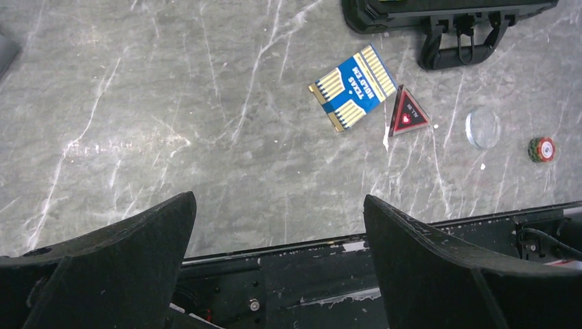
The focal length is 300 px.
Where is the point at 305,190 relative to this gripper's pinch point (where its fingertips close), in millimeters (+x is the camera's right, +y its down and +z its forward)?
(23, 11, 198)

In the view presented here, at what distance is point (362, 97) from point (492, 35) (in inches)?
9.07

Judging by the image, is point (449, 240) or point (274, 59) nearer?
point (449, 240)

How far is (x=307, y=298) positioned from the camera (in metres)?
0.34

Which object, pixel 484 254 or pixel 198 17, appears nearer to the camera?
pixel 484 254

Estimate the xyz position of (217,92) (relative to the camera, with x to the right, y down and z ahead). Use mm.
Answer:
(-78, -79, 314)

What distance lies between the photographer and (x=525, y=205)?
472 mm

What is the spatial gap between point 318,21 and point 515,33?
13.68 inches

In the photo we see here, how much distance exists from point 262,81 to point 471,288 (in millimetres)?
303

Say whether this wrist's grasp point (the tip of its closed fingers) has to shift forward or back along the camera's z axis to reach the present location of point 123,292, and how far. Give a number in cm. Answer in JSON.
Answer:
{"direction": "back", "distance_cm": 6.3}

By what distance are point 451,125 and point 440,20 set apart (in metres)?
0.14

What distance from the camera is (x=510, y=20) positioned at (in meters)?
0.40

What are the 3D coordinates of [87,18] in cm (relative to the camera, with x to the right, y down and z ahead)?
(-19.1, -13.9, 27.6)

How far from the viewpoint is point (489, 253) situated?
8.0 centimetres

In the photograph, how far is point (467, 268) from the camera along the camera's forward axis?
63 mm

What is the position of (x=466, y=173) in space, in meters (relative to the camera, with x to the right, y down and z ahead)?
(0.258, 0.011, 0.430)

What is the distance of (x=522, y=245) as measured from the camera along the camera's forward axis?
0.46 m

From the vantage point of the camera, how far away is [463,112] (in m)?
0.43

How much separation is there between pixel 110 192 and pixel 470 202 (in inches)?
18.26

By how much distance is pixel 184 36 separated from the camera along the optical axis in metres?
0.30

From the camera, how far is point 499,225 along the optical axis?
17.71 inches

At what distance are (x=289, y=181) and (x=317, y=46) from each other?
0.540 feet

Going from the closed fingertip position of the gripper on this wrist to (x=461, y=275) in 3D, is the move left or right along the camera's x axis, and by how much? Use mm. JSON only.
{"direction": "right", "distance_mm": 44}

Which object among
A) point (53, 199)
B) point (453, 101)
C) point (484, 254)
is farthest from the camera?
point (453, 101)

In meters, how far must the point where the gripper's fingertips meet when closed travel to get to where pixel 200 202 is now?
0.18

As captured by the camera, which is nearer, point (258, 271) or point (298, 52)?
point (258, 271)

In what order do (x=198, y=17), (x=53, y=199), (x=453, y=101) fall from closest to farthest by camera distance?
1. (x=53, y=199)
2. (x=198, y=17)
3. (x=453, y=101)
